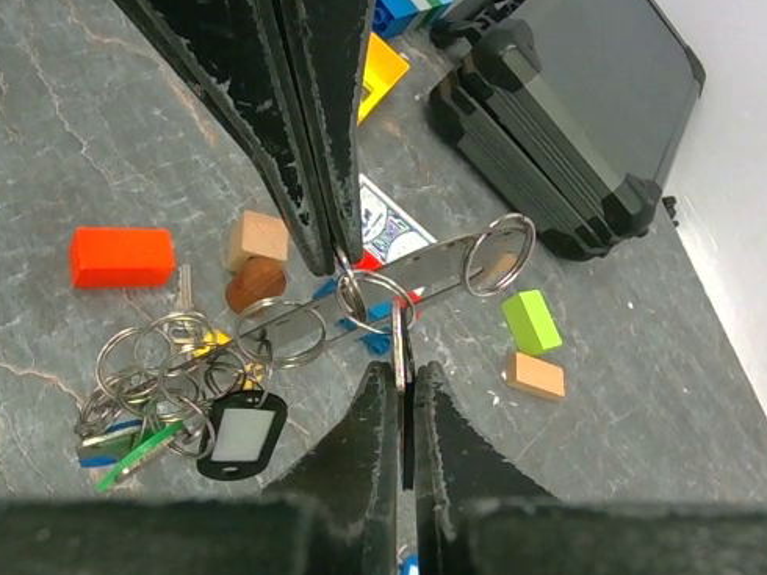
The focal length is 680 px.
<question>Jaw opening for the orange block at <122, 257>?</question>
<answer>approximately 0.031 m</answer>
